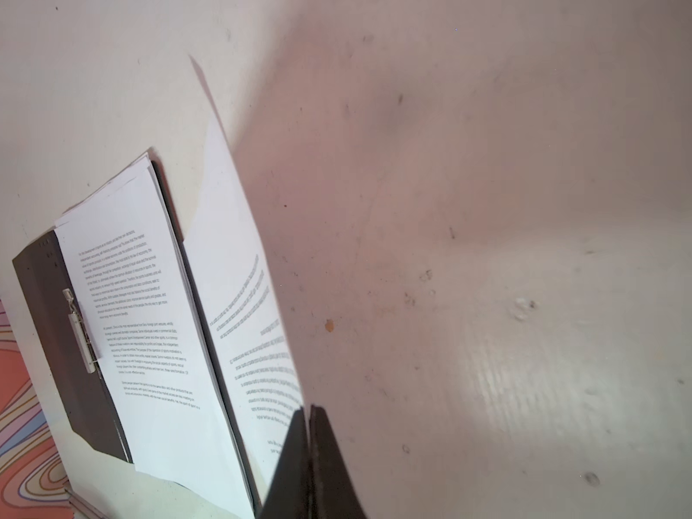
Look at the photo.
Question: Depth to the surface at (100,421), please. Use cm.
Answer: I'd estimate 38.4 centimetres.

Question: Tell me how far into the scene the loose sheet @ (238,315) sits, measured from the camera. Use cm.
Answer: Somewhere near 20.6 centimetres.

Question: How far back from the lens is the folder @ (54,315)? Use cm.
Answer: Around 37.3 centimetres.

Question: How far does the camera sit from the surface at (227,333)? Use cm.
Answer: Roughly 21.7 centimetres from the viewpoint.

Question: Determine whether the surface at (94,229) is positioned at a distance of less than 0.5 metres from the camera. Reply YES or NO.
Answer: YES.

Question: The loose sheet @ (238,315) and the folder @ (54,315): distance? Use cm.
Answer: They're about 38.9 centimetres apart.

